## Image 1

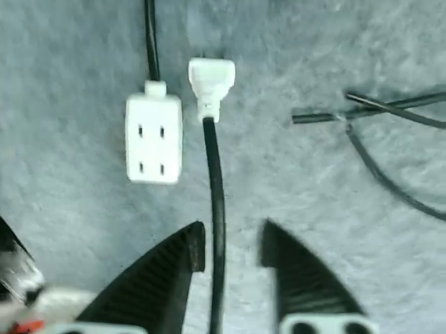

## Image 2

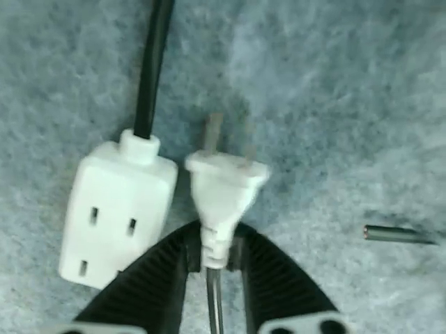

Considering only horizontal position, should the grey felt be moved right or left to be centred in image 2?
left
